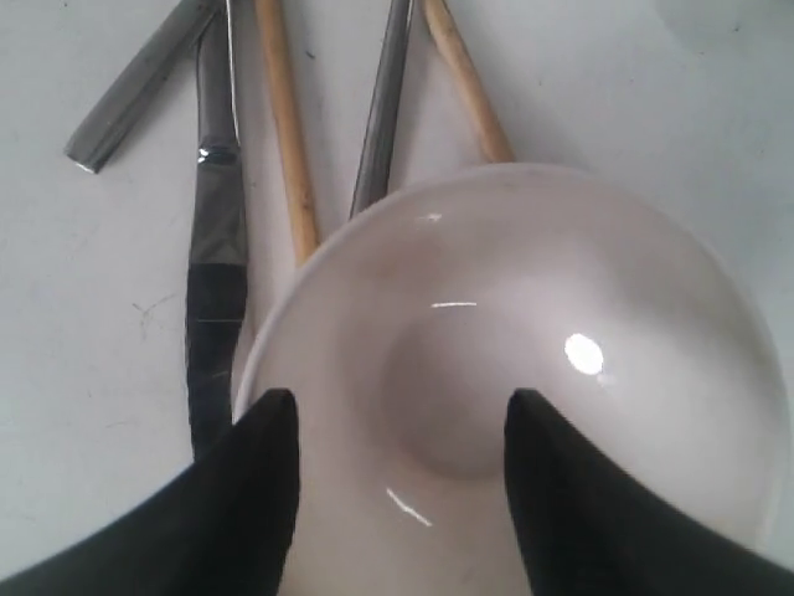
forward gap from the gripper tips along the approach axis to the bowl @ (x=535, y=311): 0.051 meters
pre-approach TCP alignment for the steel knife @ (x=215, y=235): left: 0.048 meters, up: 0.025 meters
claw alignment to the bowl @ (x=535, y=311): right: 0.037 meters, up: 0.003 meters
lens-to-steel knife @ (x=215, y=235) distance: 0.157 meters
